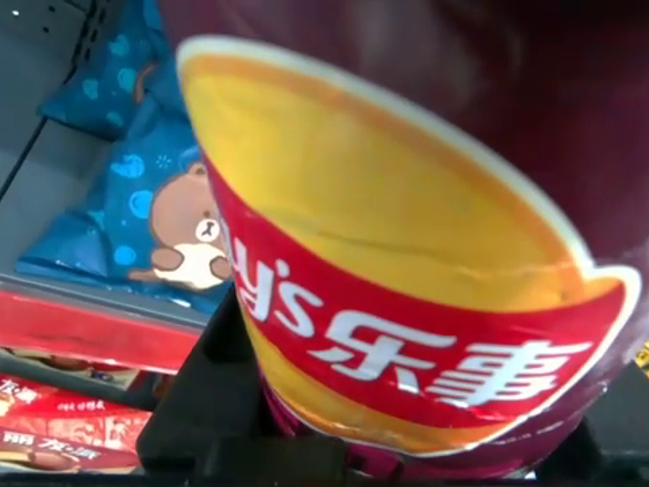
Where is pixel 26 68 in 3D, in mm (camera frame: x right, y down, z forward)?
(-266, -157, 421)

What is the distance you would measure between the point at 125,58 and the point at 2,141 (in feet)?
0.370

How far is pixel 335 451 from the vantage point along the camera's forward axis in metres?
0.068

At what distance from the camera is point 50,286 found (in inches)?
12.34

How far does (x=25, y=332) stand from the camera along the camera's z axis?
1.025 feet

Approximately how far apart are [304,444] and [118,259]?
0.283 metres

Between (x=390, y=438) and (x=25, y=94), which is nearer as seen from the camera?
(x=390, y=438)

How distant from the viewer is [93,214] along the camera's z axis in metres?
0.311

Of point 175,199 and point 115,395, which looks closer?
point 175,199

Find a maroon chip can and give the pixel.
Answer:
(475, 203)

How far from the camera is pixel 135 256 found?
316 millimetres

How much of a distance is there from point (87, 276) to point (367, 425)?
1.011 ft

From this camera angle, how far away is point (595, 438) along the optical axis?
2.73 inches

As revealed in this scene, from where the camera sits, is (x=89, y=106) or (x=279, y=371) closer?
(x=279, y=371)

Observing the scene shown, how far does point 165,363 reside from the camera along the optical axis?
1.158ft

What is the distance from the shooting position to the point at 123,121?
0.386 m

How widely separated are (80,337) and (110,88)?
0.196 metres

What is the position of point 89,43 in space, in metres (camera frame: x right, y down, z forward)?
(-0.226, -0.194, 0.450)
